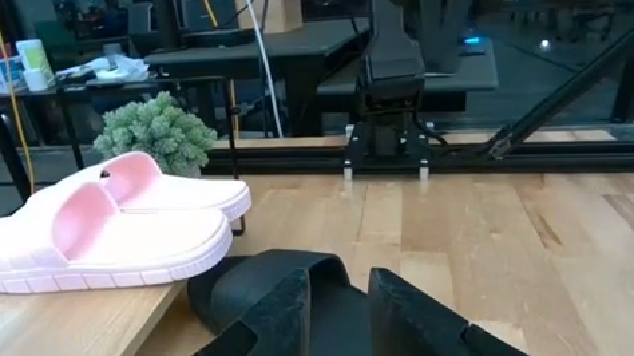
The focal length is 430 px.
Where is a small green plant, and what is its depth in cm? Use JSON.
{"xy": [150, 127], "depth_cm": 53.3}
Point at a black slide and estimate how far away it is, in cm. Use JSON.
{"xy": [233, 285], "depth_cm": 33.9}
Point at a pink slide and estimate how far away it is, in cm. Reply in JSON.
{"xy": [70, 245], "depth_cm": 37.0}
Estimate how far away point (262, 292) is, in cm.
31.6
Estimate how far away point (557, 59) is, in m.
3.154
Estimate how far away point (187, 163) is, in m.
0.552
